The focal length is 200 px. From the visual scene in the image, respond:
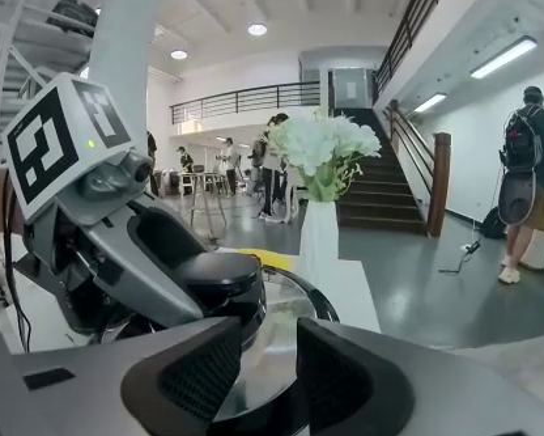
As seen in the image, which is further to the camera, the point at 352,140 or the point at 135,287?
the point at 352,140

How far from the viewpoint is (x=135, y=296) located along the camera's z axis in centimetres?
10.4

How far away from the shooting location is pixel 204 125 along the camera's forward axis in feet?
21.863

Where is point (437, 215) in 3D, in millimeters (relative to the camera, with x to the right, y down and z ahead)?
(2061, -40, 2057)

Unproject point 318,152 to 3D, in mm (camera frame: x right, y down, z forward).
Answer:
(61, -86, 250)

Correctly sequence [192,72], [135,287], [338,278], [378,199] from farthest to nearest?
[192,72] > [378,199] > [338,278] > [135,287]

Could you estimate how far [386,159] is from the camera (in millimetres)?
3385

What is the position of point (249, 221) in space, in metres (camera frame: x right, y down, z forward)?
(-0.347, 0.059, 2.985)

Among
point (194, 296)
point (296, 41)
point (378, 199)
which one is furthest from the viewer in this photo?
point (296, 41)

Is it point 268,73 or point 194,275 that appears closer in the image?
point 194,275

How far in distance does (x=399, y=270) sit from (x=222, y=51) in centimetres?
822.9

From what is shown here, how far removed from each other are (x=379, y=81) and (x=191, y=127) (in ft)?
21.134

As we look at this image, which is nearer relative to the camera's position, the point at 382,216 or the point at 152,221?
the point at 152,221

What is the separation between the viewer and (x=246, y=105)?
6405 millimetres

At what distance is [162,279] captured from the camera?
11.5 cm

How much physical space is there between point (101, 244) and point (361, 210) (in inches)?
113.37

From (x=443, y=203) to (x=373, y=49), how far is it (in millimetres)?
6161

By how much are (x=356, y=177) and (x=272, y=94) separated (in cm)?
487.5

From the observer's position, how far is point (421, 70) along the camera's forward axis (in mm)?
2130

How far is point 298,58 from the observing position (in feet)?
18.681

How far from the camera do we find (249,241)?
226.8 cm

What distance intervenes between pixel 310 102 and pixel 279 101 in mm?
1053

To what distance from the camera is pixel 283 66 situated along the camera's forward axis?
5864 mm
